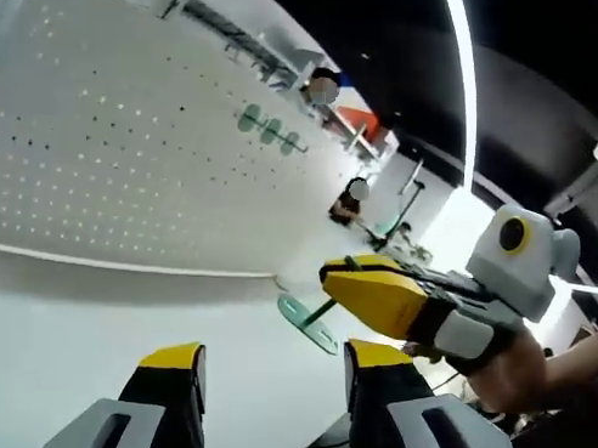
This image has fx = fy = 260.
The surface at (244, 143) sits 15.2in from the camera.
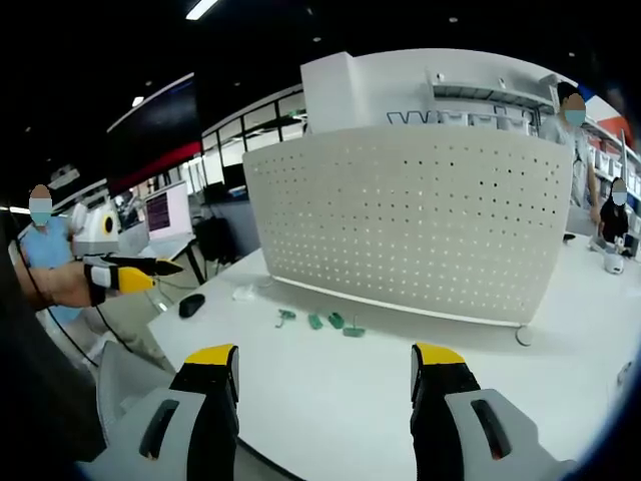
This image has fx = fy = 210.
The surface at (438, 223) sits 12.8in from the camera.
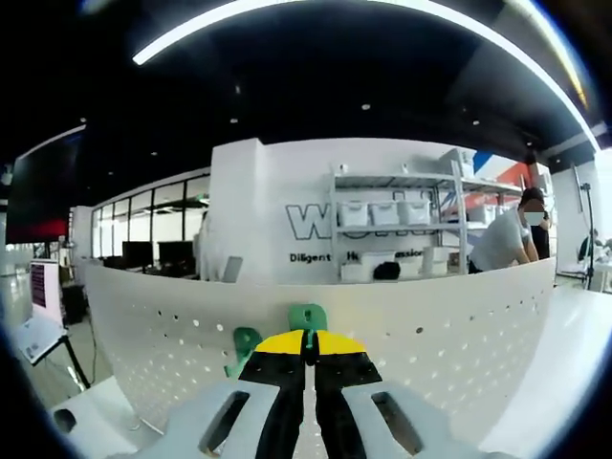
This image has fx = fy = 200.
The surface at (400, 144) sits 98.1in from the camera.
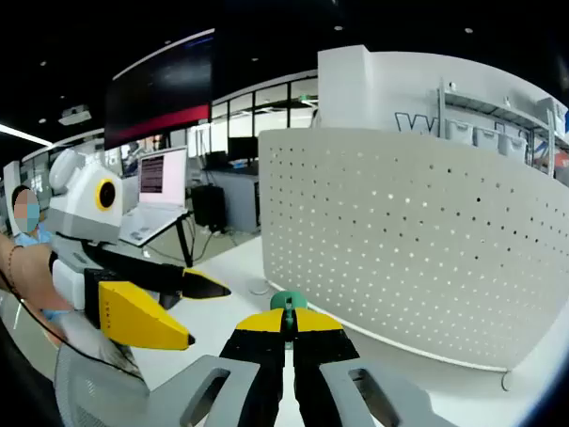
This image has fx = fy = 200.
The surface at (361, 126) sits 89.3in from the camera.
